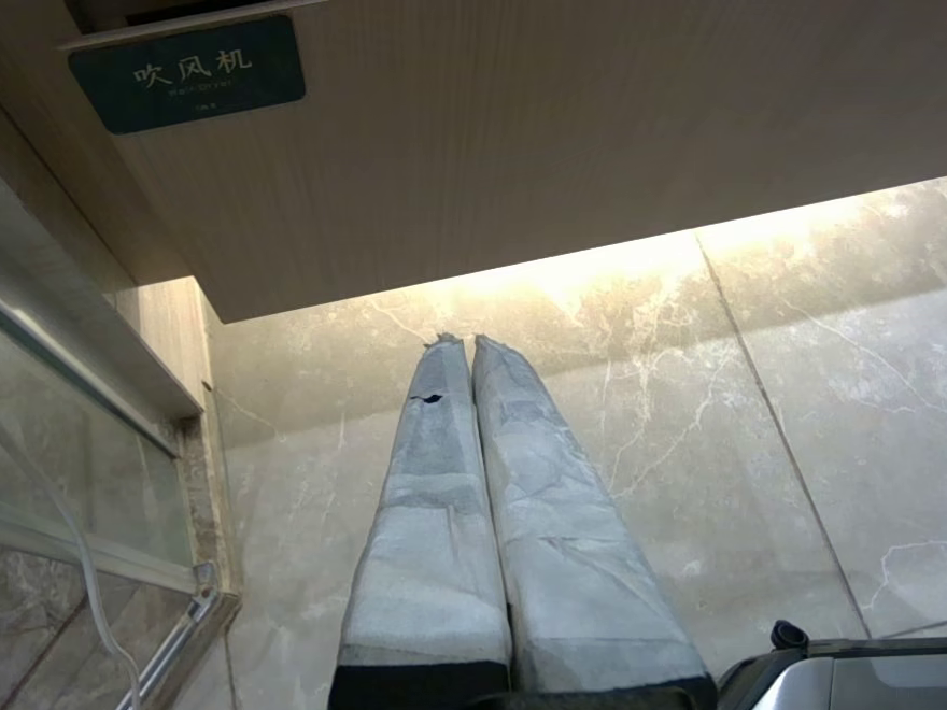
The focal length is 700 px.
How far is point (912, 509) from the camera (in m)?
0.675
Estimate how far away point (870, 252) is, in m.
0.781
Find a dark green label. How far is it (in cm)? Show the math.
Location: (188, 72)
Endpoints: (85, 95), (299, 55)
Span in pixels = √((299 − 85)² + (95 − 55)²) = 218 px
Physical span ≈ 11.4 cm
Distance from the camera = focal length × physical span / span in pixels = 700 × 11.4 / 218 = 36.6 cm
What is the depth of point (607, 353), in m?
0.740
